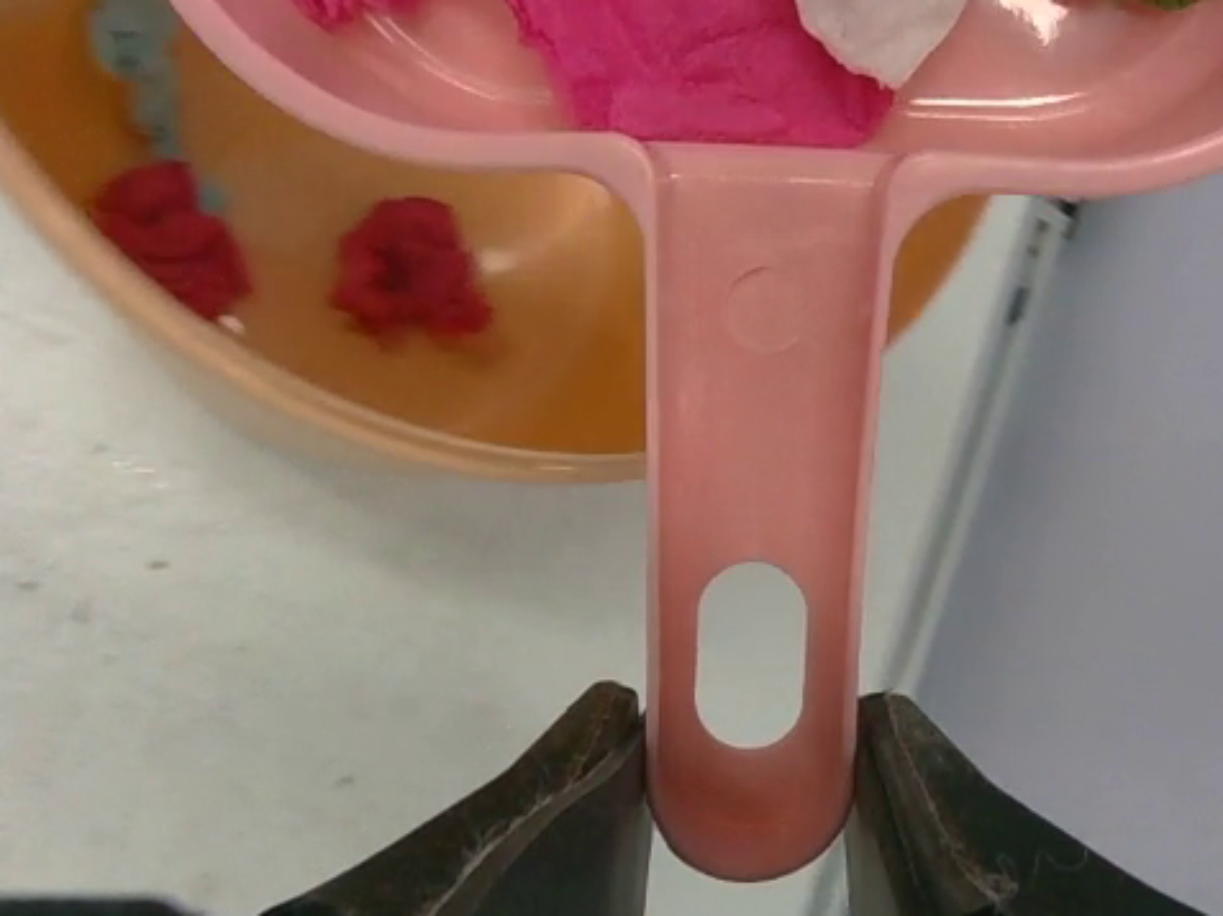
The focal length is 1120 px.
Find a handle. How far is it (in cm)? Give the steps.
Pixel: (773, 245)
Endpoints: (769, 152), (769, 876)
Size in the image = 876 - 152 = 724 px
Actual size ~ 8.3 cm
Distance from the camera = focal length * actual size / size in the image = 1120 * 8.3 / 724 = 12.8 cm
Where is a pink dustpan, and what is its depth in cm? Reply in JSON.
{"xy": [1090, 96], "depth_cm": 13.3}
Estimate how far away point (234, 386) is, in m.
0.198
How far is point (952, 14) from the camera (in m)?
0.127
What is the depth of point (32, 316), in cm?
38.5
